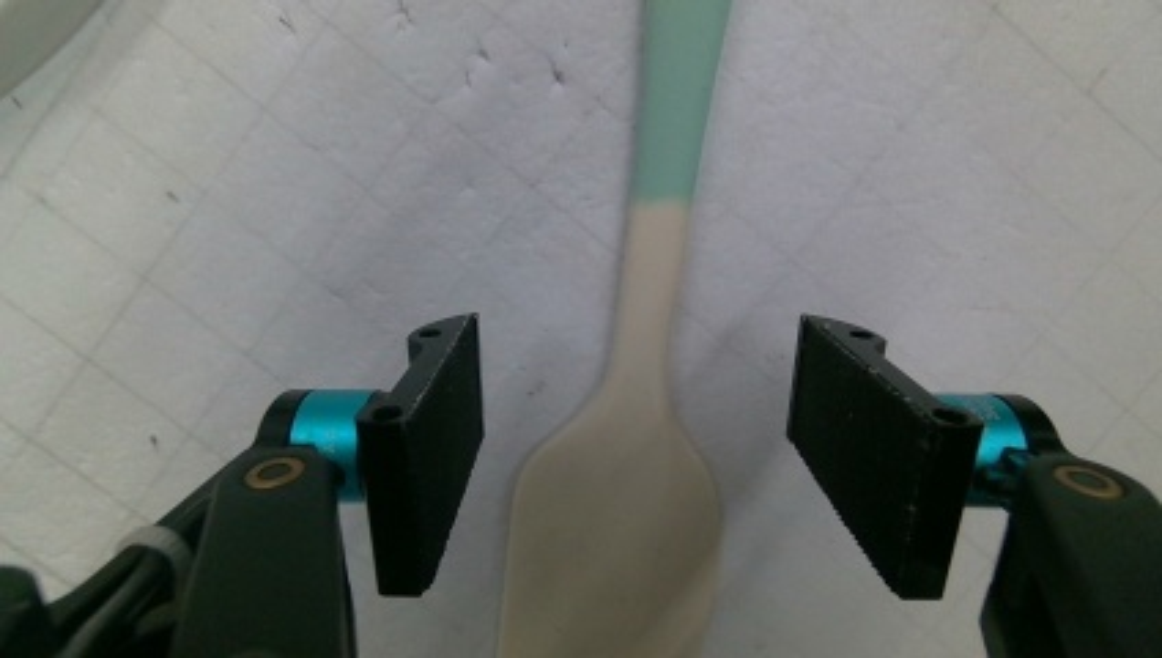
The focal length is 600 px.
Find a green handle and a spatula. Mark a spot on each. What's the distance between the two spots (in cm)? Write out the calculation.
Green handle: pixel (683, 47), depth ≈ 10.9 cm
Spatula: pixel (612, 579), depth ≈ 11.8 cm
Gap in the image plane ≈ 10.2 cm
Depth gap = 11.8 - 10.9 = 0.9 cm
Total distance = √(gap in the image plane² + depth gap²) = √(10.2² + 0.9²) = 10.2 cm
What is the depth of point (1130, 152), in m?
0.112
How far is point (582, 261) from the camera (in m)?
0.113
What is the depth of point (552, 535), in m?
0.117
